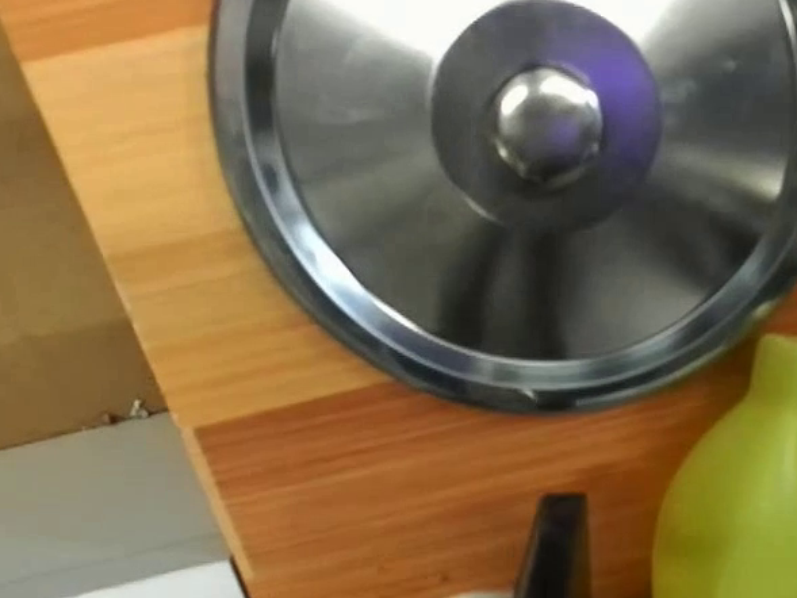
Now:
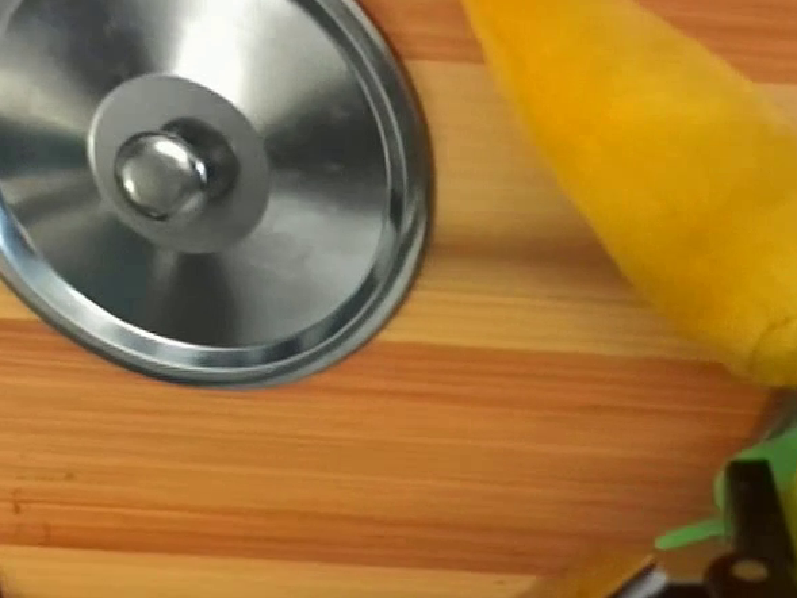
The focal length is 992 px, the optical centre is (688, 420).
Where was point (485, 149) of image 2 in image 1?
out of view
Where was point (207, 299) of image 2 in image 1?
[590, 291]
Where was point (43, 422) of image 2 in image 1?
[399, 518]
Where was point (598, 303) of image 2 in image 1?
out of view
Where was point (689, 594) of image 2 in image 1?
on the gripper
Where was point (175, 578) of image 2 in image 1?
out of view
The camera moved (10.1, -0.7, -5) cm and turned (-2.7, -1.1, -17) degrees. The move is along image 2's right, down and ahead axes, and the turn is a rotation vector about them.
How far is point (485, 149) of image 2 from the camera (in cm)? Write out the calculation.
Match in image 1: out of view, so can't triangulate
Depth ~ 20.7 cm
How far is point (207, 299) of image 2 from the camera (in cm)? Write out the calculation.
Match in image 1: (590, 291)
Lens distortion: small
Corrected for the turn = (590, 291) rotated by (2.7, 1.1, 17) degrees = (657, 224)
Parallax in x = 657 - 207 = 450 px
Pixels from centre = 657 - 688 = -31 px
Depth = (focal length * move right - pixels from centre * move ahead) / parallax = (992 * 10.1 - (-31) * (-5)) / 450 = (10019.2 - 155) / 450 = 9864.2 / 450 = 21.9 cm
